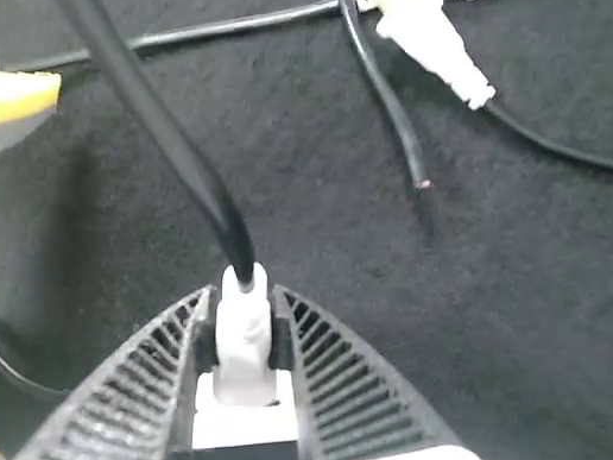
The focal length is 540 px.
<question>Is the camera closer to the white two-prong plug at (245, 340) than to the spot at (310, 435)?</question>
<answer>no</answer>
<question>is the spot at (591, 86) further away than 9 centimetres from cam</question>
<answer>yes</answer>
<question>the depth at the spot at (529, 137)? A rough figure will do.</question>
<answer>0.16 metres.</answer>
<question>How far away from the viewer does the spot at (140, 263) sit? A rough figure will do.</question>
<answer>That's 0.18 metres.</answer>
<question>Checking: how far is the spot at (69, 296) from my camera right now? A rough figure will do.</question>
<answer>The camera is 0.18 metres from the spot at (69, 296).</answer>
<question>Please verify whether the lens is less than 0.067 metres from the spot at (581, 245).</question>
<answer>no</answer>
